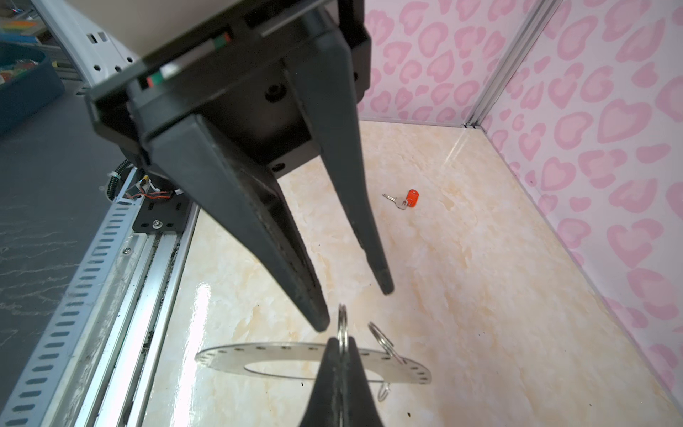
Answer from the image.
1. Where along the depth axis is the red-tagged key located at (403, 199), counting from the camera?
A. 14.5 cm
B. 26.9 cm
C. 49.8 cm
C.
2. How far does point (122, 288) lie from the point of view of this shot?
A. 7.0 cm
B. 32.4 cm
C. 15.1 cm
B.
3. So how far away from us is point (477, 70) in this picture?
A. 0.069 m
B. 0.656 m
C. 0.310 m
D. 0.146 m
B.
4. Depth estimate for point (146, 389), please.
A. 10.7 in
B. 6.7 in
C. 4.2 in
A.
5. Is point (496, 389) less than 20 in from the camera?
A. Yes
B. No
A.
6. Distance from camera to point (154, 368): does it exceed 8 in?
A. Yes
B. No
A.
